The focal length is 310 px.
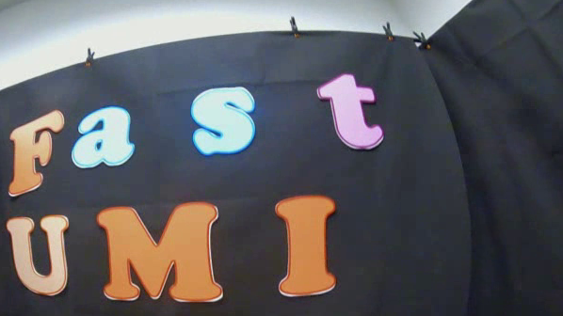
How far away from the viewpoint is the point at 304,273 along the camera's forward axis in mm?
788

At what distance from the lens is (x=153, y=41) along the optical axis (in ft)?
3.940

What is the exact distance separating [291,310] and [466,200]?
679 millimetres

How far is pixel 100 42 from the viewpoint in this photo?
1.208m

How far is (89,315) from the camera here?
2.304ft

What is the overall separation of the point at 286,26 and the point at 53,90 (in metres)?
1.028

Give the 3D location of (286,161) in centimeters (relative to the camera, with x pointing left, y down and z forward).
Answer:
(-1.5, 1.0, 89.4)

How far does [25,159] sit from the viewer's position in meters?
0.885

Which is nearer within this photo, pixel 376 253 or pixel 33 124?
pixel 376 253

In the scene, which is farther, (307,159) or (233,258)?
(307,159)

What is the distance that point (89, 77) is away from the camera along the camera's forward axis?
1018 mm

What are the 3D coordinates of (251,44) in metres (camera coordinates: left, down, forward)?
(0.085, -0.481, 1.064)

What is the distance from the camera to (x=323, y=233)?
829mm

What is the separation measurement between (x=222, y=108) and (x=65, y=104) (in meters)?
0.635

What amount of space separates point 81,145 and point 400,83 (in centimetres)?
112.2

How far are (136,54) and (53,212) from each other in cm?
75.1

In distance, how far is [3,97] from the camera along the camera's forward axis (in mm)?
1008

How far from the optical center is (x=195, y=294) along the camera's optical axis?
745mm

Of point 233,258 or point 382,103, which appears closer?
point 233,258

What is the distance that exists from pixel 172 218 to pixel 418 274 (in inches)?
29.60

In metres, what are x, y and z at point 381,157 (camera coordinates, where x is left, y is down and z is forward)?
(-0.307, -0.013, 0.918)
